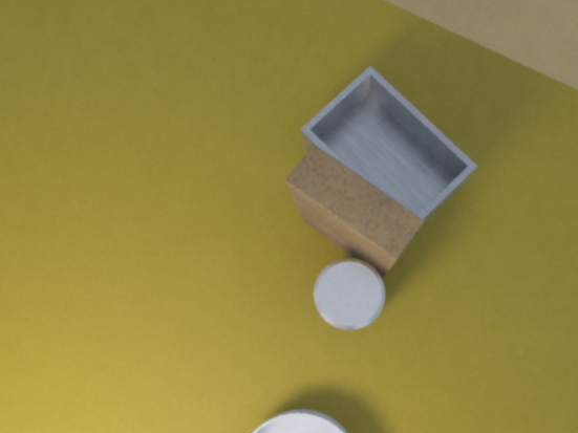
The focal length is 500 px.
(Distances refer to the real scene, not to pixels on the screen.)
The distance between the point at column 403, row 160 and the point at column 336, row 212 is 22.9 cm.
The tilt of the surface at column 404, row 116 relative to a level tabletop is 90°.
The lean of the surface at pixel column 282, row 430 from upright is 90°.
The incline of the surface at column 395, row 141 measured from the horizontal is 0°.
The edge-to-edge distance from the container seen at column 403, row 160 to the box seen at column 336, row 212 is 0.7 cm.
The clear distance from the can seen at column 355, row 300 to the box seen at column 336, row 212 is 0.7 cm.
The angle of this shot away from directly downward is 14°.
